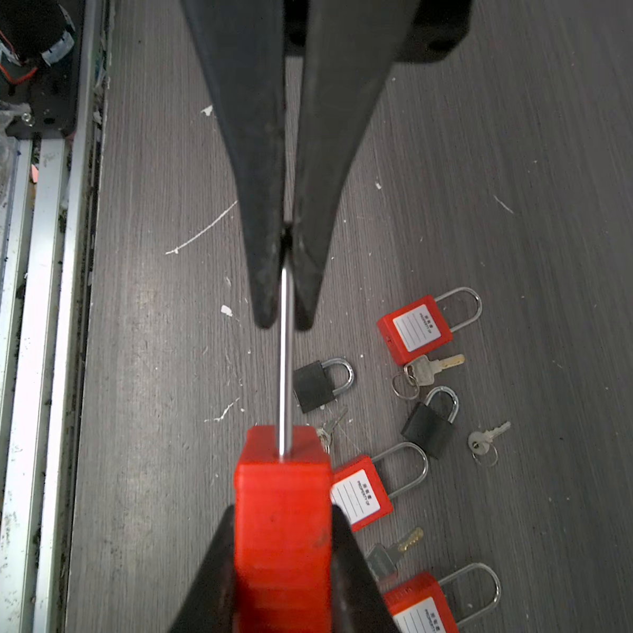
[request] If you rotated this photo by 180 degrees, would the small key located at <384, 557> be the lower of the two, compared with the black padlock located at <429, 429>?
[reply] no
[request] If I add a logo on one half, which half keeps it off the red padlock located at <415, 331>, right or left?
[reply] left
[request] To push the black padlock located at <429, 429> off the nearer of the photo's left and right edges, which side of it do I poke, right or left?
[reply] left
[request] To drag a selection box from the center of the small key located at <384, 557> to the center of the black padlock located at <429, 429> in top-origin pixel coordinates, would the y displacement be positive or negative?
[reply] negative
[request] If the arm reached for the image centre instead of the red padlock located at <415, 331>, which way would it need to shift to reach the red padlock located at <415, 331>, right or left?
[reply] right
